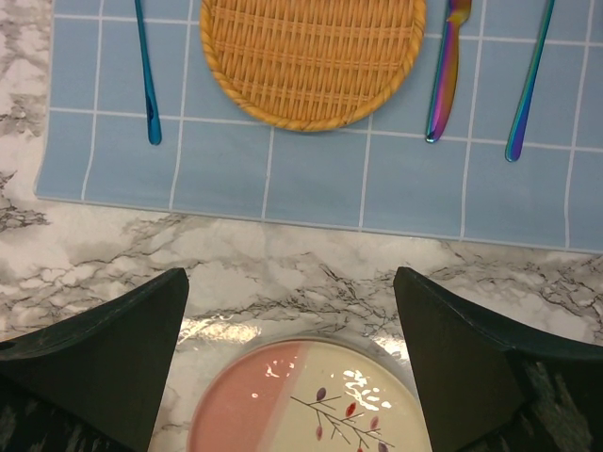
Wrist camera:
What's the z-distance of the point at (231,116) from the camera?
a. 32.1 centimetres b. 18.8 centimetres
a.
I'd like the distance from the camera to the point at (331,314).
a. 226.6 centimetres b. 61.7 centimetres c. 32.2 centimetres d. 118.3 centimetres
c.
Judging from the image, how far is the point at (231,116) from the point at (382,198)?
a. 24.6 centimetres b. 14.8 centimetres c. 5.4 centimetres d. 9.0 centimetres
b.
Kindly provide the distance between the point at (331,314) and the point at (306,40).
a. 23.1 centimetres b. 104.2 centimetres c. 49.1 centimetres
a.
